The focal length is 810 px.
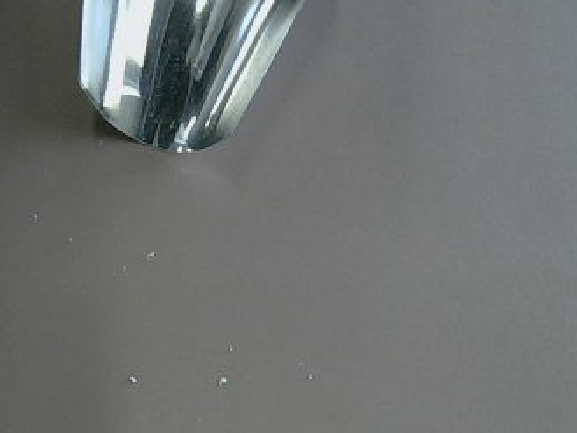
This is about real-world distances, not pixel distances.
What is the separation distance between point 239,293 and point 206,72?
0.10 m

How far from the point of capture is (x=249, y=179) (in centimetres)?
35.8

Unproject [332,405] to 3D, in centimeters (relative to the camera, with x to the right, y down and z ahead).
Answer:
(1.9, 8.3, 35.4)

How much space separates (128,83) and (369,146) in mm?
108

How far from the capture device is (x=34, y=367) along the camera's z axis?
0.35 meters

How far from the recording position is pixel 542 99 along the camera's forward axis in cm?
36.9

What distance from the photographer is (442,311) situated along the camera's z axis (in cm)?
36.0

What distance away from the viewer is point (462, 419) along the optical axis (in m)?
0.36

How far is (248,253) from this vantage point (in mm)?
356

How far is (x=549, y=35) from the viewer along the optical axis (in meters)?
0.37

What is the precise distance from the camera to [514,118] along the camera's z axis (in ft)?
1.21

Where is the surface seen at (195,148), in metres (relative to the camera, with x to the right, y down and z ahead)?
(-0.040, -0.029, 0.348)

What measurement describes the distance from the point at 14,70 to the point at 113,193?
7.0 cm

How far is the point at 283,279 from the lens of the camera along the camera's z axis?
35.7cm

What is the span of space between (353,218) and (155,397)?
0.385 feet

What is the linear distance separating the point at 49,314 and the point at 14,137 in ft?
0.26

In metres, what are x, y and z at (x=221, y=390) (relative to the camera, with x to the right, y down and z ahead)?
(-0.029, 0.076, 0.352)

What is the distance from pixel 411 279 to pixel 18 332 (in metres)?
0.17
